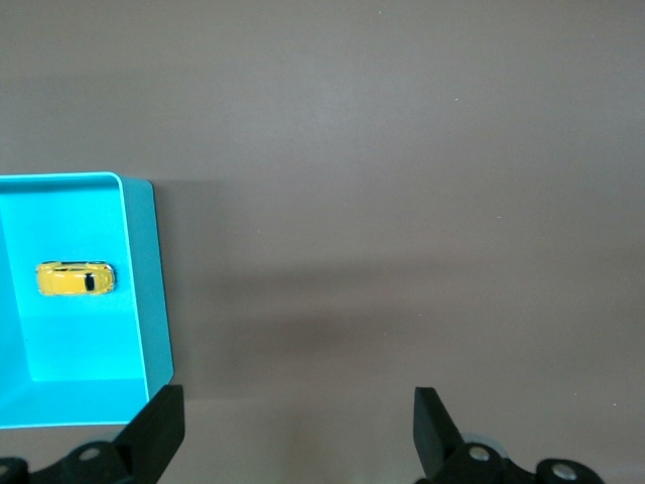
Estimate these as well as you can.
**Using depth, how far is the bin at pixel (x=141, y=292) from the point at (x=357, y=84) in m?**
0.393 meters

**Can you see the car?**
Yes

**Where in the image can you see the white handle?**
No white handle in view

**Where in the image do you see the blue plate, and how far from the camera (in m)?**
No blue plate in view

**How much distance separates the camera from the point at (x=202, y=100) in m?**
0.527 meters

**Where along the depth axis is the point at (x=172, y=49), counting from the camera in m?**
0.515 meters

